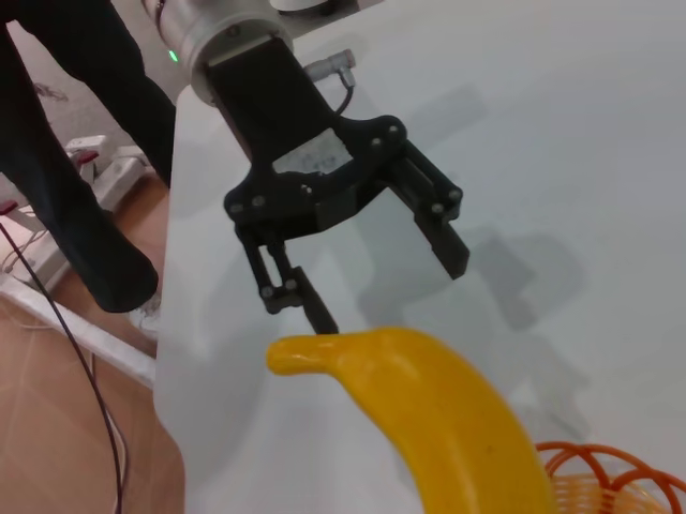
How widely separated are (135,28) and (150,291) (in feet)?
3.153

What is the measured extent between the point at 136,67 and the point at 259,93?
117.1 cm

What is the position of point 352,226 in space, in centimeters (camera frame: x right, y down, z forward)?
(0.1, -2.3, 46.6)

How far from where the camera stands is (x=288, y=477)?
1.150 ft

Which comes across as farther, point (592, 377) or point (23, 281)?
point (23, 281)

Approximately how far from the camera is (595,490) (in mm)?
252

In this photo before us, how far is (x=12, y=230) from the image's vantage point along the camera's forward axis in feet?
6.410

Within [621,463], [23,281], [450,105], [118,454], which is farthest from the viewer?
[23,281]

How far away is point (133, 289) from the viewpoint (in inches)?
60.25

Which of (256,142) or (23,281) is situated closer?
(256,142)

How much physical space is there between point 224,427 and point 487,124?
28.8 centimetres

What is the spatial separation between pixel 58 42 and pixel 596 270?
120.4cm

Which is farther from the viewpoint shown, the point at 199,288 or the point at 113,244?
the point at 113,244

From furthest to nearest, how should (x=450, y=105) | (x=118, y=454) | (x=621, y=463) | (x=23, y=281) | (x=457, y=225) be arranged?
(x=23, y=281) > (x=118, y=454) > (x=450, y=105) > (x=457, y=225) > (x=621, y=463)

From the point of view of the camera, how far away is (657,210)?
385mm

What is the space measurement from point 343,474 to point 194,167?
1.144ft

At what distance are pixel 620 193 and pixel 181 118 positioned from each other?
440mm

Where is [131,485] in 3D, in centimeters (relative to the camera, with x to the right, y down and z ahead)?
(-42.2, 43.9, 126.4)

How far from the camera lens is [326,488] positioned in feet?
1.111

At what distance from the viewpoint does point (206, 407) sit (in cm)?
40.2

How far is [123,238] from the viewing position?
5.037 feet

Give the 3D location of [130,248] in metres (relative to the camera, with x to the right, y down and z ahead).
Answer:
(-0.520, -0.022, 1.543)

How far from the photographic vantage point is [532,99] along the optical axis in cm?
49.3
